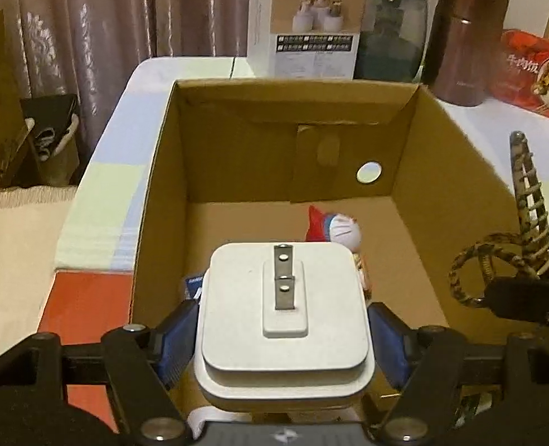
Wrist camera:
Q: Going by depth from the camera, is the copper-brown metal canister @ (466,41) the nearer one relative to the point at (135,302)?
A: no
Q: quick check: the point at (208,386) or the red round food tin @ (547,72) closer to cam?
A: point at (208,386)
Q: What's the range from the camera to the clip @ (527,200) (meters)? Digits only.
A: 0.150
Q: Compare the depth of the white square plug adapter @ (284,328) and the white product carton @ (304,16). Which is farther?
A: white product carton
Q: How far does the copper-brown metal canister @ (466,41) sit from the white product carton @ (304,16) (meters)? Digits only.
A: 0.251
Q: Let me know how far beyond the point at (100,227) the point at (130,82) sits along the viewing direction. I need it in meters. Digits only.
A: 0.210
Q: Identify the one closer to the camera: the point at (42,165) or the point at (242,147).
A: point at (242,147)
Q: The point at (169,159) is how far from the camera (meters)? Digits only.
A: 0.284
